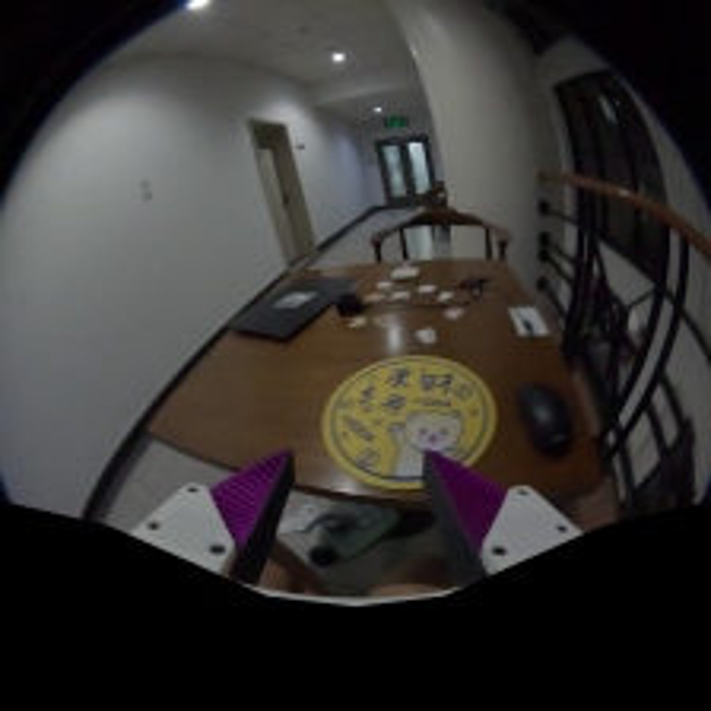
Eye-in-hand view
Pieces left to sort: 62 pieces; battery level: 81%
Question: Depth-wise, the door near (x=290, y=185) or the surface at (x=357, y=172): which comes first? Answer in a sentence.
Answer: From the camera's viewpoint, the closer of the door near (x=290, y=185) and the surface at (x=357, y=172) is the door near (x=290, y=185).

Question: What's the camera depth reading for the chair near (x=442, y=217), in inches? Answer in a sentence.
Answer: The chair near (x=442, y=217) lies at roughly 49.8 inches from the camera.

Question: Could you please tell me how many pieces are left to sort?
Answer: There are 62 pieces left to sort.

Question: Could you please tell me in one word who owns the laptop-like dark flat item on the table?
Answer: Unknown

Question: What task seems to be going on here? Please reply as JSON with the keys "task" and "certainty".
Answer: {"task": "possibly handling or tidying small items on a table with a gripper", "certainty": "low"}

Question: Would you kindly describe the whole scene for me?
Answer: A wooden table stands in a white-walled corridor, with a chair at its far end and a railing to the right. On it are a round yellow item with a cartoon animal and handwriting, a black computer mouse, a dark flat object and a scattering of small pale pieces. Two gripper fingers with purple parts reach in from the bottom of the view.

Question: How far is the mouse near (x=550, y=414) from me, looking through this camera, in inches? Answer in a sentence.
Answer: Relative to the camera, the mouse near (x=550, y=414) sits at a depth of 9.9 inches.

